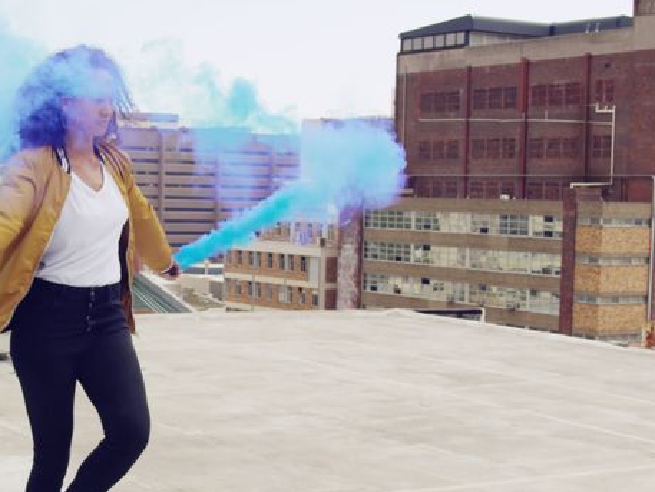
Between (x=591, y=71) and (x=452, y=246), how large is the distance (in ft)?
41.9

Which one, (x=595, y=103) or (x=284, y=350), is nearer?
(x=284, y=350)

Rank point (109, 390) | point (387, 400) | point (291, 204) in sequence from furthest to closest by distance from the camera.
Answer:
point (291, 204) → point (387, 400) → point (109, 390)

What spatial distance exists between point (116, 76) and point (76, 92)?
23 cm

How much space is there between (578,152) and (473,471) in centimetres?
7149

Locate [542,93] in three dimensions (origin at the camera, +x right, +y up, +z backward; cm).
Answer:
(1260, 900, -7940)

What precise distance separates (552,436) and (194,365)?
3658 mm

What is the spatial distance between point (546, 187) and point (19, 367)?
248ft

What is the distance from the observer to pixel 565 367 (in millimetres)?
11830

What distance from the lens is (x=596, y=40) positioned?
7711cm

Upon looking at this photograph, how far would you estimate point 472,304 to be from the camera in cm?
7549

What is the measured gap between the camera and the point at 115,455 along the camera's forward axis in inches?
173

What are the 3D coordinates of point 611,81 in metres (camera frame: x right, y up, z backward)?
(15.83, 9.28, -76.07)

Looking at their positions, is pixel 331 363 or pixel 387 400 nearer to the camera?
pixel 387 400

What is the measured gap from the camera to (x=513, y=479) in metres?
7.07

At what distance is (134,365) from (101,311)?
23cm

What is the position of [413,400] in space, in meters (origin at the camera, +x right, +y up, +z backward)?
(0.62, -1.13, -9.61)

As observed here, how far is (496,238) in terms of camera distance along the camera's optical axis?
243 ft

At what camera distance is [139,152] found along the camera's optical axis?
1410 cm

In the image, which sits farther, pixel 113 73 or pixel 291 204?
pixel 291 204

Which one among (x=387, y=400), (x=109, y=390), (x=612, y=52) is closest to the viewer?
(x=109, y=390)

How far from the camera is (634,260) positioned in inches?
2821

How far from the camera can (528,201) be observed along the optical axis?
73215 mm
